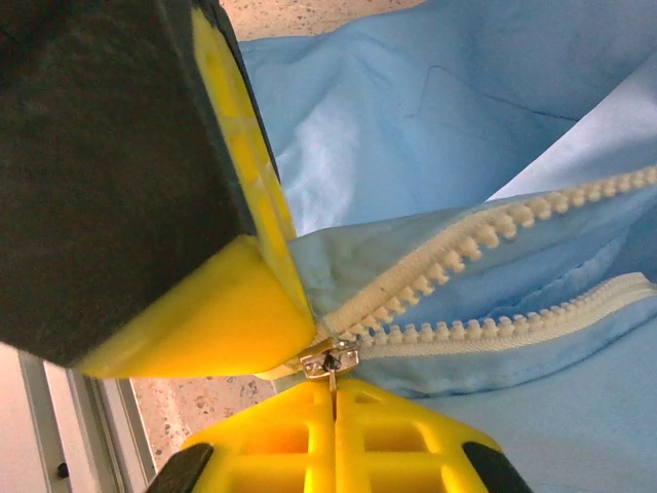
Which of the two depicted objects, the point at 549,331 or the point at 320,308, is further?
the point at 549,331

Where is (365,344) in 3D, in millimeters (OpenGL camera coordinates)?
(10, -25, -108)

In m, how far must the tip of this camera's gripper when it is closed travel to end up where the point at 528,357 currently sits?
0.08

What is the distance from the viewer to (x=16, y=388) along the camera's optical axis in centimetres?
18.4

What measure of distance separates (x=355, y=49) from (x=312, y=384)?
208mm

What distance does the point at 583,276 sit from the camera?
14.9 centimetres

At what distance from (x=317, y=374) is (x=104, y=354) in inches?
1.77

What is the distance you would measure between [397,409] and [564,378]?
0.334 feet

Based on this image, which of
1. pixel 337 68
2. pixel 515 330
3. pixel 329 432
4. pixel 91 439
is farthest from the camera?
pixel 337 68

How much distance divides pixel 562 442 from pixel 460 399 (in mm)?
46

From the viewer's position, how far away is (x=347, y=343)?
9.6 centimetres

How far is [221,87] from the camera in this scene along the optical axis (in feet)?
0.20

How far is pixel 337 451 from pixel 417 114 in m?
0.20

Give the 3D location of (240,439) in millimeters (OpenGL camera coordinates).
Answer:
(-15, -31, -66)

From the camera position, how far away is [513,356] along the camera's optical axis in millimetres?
136

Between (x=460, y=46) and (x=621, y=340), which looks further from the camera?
(x=460, y=46)

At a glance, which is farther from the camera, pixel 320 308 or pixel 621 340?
pixel 621 340

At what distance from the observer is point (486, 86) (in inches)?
8.92

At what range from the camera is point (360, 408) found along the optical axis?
0.246 ft

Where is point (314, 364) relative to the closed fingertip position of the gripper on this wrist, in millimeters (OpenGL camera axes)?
(-5, 9, 2)

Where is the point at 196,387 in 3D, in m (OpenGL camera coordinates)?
(-0.062, -0.064, -0.185)

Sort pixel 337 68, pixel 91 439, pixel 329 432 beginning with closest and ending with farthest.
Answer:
pixel 329 432
pixel 91 439
pixel 337 68

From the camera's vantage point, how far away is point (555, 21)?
0.23 meters

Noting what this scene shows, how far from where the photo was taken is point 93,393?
0.607 feet

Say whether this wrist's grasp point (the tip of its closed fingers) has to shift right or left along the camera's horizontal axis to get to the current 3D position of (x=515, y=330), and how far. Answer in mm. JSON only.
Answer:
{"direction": "right", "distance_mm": 62}

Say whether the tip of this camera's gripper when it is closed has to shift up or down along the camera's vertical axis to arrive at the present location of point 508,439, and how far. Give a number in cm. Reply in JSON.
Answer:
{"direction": "down", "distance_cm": 3.3}

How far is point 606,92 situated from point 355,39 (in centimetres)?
14.3
